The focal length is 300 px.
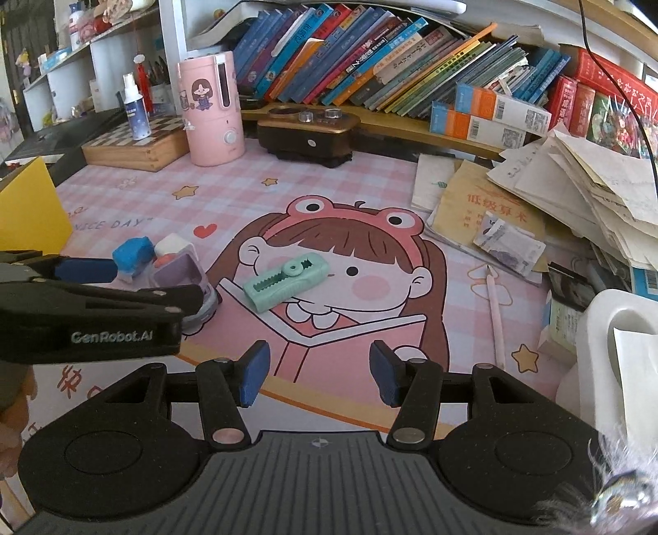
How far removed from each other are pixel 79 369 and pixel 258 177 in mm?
297

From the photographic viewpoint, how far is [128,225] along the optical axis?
31.2 cm

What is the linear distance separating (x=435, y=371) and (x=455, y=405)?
0.102m

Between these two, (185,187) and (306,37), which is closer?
(185,187)

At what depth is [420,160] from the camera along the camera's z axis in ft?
1.281

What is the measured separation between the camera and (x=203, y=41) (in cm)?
41.3

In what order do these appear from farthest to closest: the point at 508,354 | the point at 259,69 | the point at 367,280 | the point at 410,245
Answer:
the point at 259,69 > the point at 410,245 > the point at 367,280 > the point at 508,354

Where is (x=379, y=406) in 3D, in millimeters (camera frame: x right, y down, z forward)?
(37, 80, 170)

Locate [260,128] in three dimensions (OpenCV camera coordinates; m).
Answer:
(-0.078, -0.200, 0.386)

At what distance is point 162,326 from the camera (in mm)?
101

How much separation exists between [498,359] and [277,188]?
0.950 ft

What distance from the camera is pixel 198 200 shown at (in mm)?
339

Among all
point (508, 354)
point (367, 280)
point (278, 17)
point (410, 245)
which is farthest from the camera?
point (278, 17)

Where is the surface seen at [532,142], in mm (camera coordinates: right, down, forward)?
(312, -190, 334)

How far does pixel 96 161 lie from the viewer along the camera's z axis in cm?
46.9

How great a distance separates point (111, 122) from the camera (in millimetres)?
538

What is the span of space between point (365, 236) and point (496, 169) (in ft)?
0.718

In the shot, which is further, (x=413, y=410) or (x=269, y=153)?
(x=269, y=153)

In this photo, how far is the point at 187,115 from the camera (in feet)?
1.155

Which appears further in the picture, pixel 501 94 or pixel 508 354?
pixel 501 94

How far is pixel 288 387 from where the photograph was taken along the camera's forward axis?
18.1cm

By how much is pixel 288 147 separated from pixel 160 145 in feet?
0.671

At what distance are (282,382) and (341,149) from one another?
0.975ft
